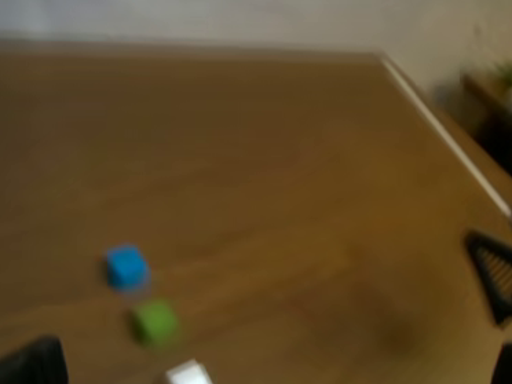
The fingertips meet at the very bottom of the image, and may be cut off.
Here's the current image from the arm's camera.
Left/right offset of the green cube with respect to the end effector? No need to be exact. 5 inches left
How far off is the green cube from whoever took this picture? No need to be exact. about 16 inches
